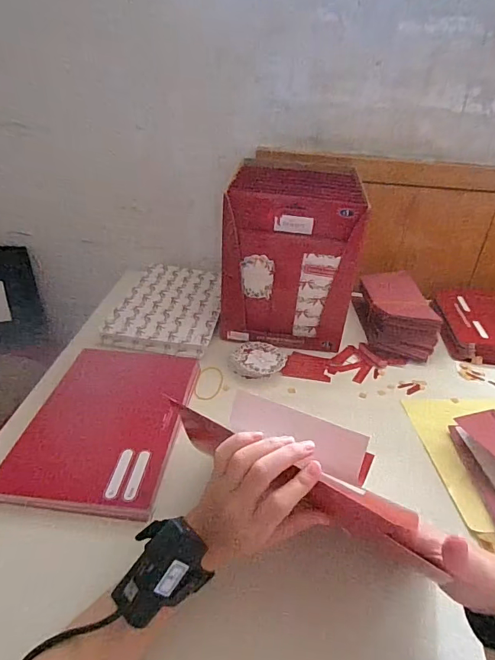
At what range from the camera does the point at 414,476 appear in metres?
0.498

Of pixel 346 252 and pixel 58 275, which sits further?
pixel 58 275

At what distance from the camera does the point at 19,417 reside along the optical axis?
0.536 meters

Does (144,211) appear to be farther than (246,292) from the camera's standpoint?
Yes

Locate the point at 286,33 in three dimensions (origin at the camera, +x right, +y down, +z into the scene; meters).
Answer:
(0.065, -0.484, 0.731)

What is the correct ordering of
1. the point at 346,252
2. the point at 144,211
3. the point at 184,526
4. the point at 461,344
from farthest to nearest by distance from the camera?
the point at 144,211 > the point at 461,344 > the point at 346,252 > the point at 184,526

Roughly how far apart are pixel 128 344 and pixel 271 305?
0.780ft

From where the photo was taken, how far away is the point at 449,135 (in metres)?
0.788

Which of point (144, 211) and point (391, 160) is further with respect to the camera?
point (144, 211)

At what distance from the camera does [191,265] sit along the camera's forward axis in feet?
3.027

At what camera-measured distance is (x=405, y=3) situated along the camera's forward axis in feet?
2.276

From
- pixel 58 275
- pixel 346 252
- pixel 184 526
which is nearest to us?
pixel 184 526

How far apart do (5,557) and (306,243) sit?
51.7cm

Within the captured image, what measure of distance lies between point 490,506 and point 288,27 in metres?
0.768

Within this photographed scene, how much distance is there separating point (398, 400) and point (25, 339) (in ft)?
2.618

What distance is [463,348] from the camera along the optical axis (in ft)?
2.324

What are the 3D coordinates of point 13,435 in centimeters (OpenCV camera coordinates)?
(-27.7, 12.8, 50.4)

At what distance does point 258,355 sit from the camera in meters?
0.642

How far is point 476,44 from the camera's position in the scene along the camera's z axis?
28.13 inches

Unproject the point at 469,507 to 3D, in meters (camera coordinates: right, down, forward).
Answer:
(0.249, 0.200, 0.454)

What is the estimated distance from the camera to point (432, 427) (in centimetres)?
55.9

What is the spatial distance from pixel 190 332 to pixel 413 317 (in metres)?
0.364

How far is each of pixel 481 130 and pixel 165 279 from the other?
0.639 meters
